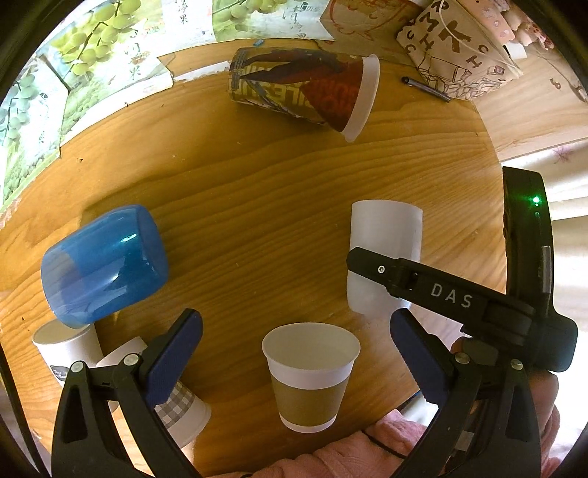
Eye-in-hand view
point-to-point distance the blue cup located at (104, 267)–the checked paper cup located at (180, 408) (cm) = 11.0
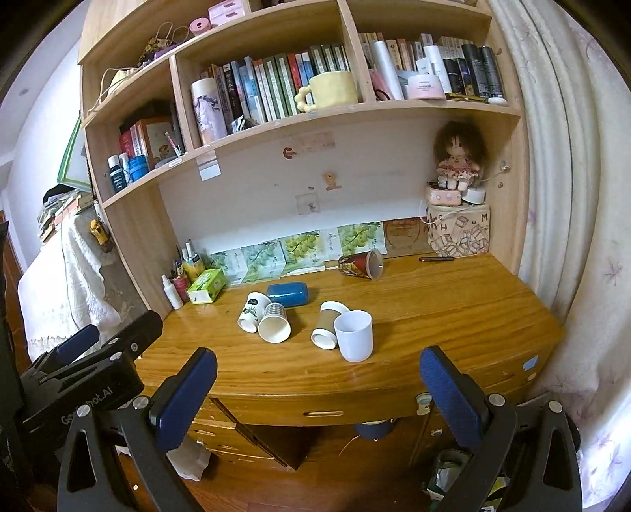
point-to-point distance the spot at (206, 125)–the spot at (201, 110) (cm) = 4.3
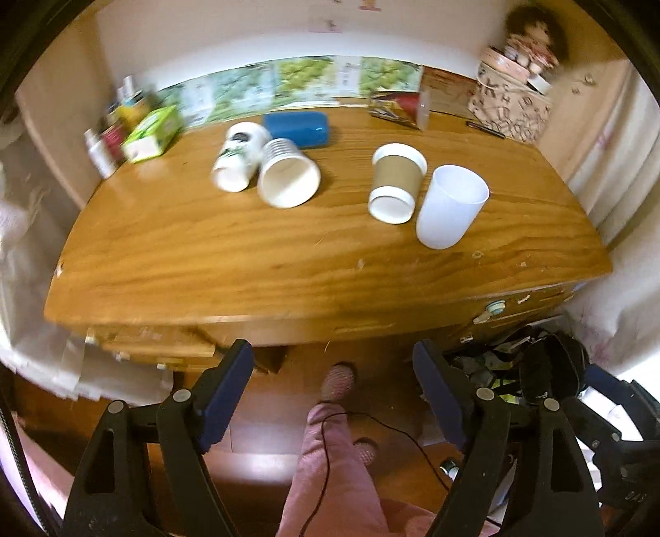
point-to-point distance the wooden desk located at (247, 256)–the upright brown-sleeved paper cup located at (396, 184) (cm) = 18.2
